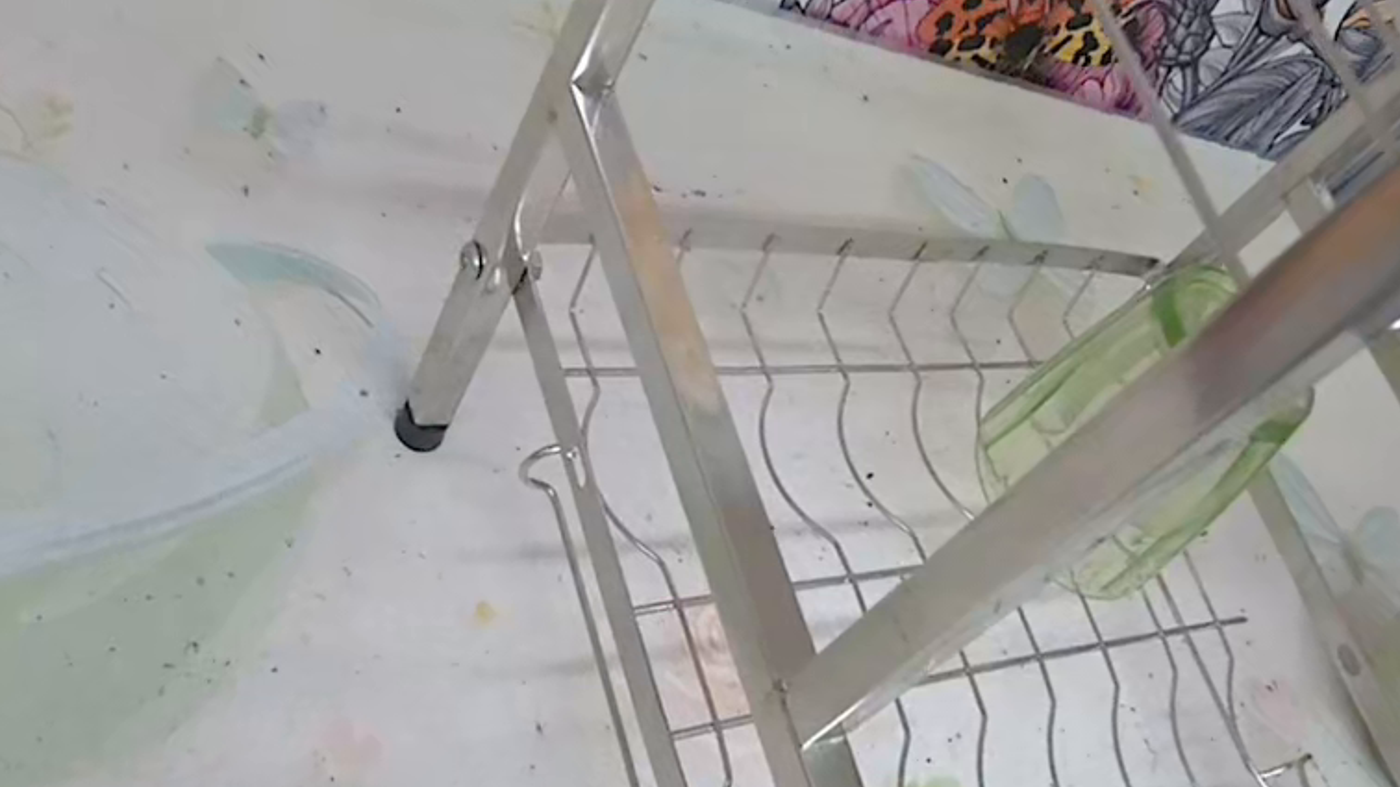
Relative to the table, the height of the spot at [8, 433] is 0.0 cm.
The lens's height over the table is 33.6 cm.
